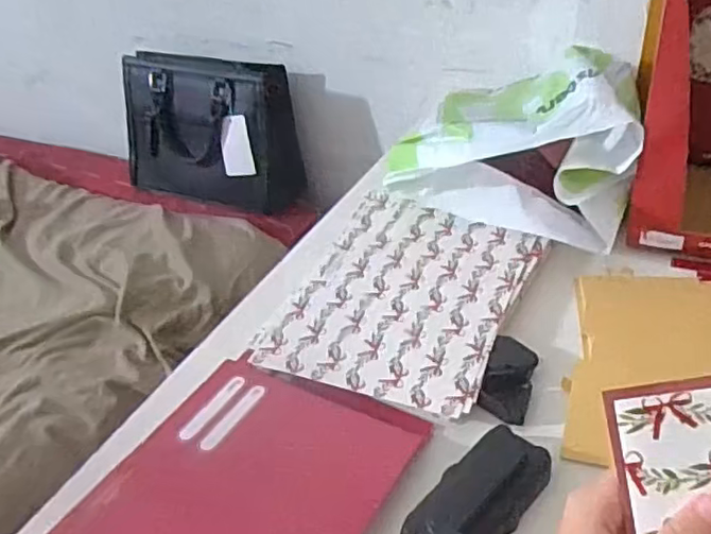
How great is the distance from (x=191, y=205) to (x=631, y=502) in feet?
2.851

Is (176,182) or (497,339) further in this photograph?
(176,182)

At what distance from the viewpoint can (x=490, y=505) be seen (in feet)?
1.255

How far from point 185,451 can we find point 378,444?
0.437 feet

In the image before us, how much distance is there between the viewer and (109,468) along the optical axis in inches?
17.79

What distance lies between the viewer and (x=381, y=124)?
37.50 inches

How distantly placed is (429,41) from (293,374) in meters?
0.548

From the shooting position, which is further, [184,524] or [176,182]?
[176,182]

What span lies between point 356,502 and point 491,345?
6.31 inches

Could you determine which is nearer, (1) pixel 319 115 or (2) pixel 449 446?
(2) pixel 449 446

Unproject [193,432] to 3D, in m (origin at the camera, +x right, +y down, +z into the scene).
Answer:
(-0.114, 0.118, 0.467)

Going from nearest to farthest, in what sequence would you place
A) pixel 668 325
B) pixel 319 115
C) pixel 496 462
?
pixel 496 462, pixel 668 325, pixel 319 115

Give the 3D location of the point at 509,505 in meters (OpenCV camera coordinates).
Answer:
(0.096, 0.148, 0.391)

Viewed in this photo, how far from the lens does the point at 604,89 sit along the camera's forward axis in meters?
0.598

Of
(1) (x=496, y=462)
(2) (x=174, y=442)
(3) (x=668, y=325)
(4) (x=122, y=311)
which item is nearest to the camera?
(1) (x=496, y=462)

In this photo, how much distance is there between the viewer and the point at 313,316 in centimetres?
54.7

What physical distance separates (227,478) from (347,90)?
653mm

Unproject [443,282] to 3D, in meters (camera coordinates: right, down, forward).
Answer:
(0.076, 0.015, 0.563)

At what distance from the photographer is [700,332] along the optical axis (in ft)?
1.647

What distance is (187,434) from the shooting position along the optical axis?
0.465 meters

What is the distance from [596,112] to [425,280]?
0.203m

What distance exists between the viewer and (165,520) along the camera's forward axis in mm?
419

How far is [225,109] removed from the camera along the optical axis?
3.122ft
